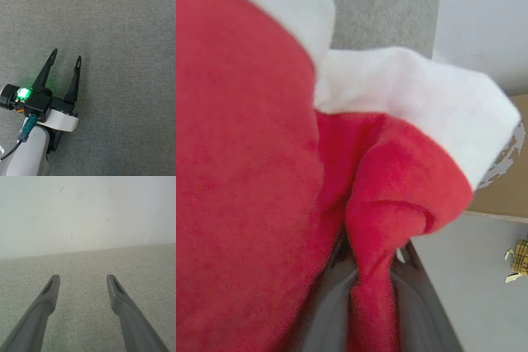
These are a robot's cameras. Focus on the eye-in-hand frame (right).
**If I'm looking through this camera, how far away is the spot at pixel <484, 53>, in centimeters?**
54.7 cm

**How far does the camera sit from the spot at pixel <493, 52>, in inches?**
21.2 in

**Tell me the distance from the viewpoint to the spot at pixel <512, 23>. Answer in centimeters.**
45.7 cm

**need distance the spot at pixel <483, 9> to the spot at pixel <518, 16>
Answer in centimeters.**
5.8 cm

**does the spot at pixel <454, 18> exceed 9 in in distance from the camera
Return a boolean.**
true

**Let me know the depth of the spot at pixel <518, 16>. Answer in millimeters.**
439 mm

